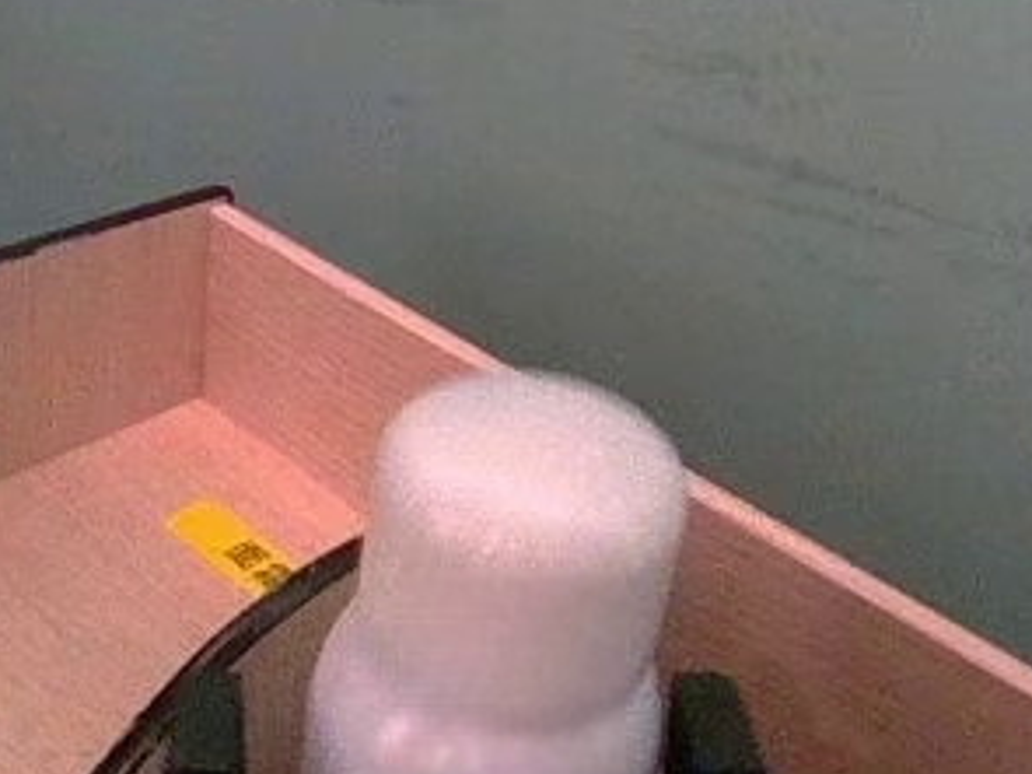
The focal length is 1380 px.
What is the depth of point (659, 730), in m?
0.171
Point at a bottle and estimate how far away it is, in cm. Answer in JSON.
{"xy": [484, 688], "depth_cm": 14.9}
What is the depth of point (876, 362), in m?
0.313
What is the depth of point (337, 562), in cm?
22.5
